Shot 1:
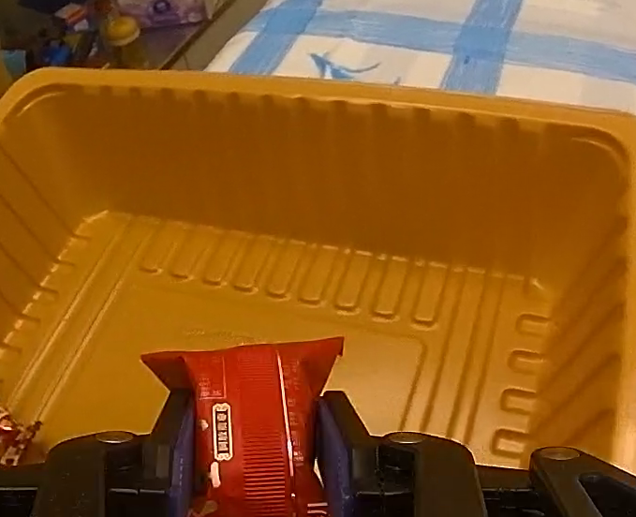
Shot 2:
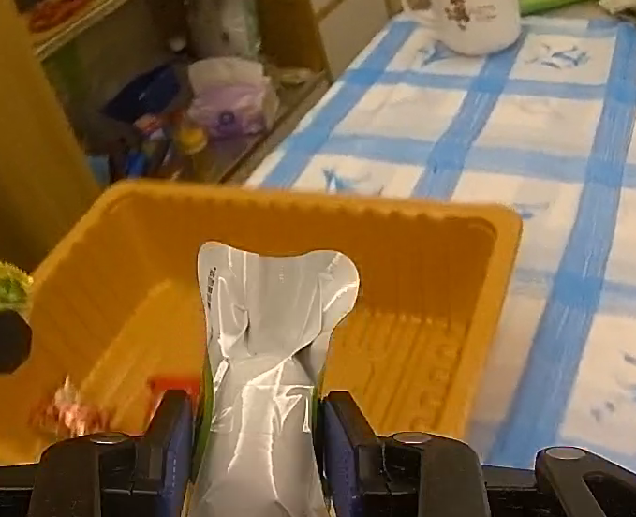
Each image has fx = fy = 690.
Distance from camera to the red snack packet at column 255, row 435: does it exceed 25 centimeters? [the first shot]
Nope
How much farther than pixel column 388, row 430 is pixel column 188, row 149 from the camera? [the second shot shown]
74.0 centimeters
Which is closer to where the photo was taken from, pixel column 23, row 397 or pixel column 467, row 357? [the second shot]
Pixel column 467, row 357
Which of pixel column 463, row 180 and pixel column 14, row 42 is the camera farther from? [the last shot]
Pixel column 14, row 42
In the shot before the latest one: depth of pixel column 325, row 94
25.5 centimeters
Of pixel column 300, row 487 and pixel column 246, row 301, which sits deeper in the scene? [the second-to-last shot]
Pixel column 246, row 301
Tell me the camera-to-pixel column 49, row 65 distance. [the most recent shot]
118.4 centimeters
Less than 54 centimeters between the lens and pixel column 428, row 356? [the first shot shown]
Yep
